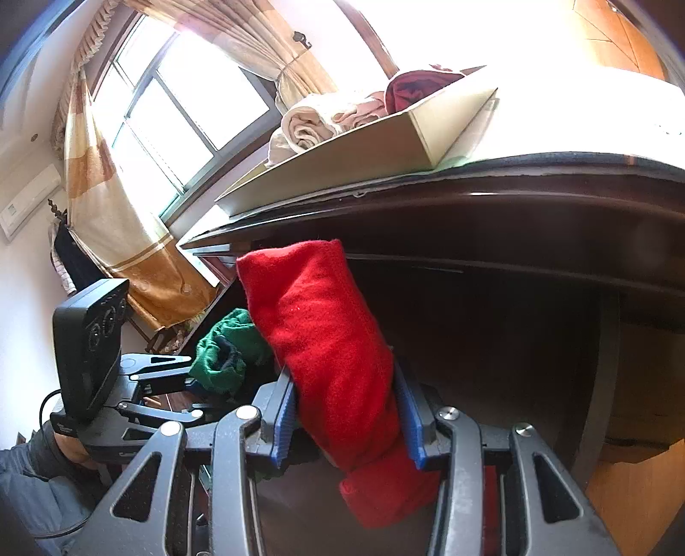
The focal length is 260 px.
How far from the camera would you say the surface at (281, 345) is, in m? Just the number.
0.100
closest to cam between the surface at (125, 193) and the surface at (309, 333)?
surface at (309, 333)
How far off is the surface at (366, 496) from the surface at (309, 333), in m? Just the number.
0.071
Compute the depth of the surface at (180, 304) in camera coordinates. In m, please. Just the number.
1.534
How far off is the surface at (353, 464) from whoever took this picture, in m? Just the number.
0.091
what's the real distance the surface at (180, 304) to the surface at (149, 163)
In m, please. Just the number.
0.998
How far does the surface at (353, 464) sit from the surface at (281, 345), in m? Just the number.
0.056
